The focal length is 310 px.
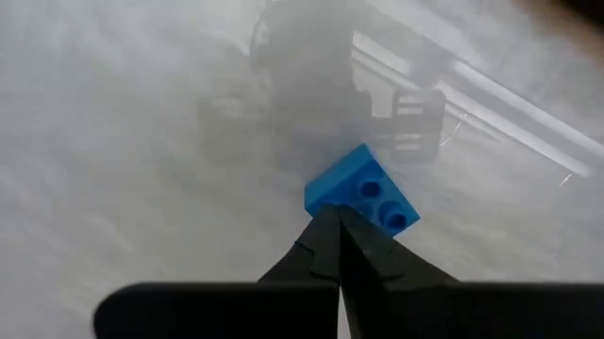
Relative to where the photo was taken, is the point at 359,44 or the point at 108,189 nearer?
the point at 359,44

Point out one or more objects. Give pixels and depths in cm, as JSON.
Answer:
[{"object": "blue two-stud brick", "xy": [363, 192], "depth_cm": 11.5}]

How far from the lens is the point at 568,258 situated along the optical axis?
145 mm

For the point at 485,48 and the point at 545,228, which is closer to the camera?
the point at 485,48

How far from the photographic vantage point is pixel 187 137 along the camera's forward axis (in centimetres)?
13.0

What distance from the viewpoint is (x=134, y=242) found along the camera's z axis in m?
0.15

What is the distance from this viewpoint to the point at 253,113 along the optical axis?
0.13 meters

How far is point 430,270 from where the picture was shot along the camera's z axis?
6.2 cm

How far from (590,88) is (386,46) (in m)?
0.08

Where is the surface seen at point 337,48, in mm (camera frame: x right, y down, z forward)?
(14, -46, 117)

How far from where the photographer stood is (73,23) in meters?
0.12

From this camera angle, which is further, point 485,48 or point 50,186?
point 50,186

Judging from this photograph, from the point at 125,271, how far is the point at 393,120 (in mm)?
147

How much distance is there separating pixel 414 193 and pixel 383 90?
4.8 centimetres

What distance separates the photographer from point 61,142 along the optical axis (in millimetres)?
132

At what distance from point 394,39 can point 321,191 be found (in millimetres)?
64

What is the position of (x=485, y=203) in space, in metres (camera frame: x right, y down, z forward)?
(0.083, 0.016, 0.137)

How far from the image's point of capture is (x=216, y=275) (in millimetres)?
152
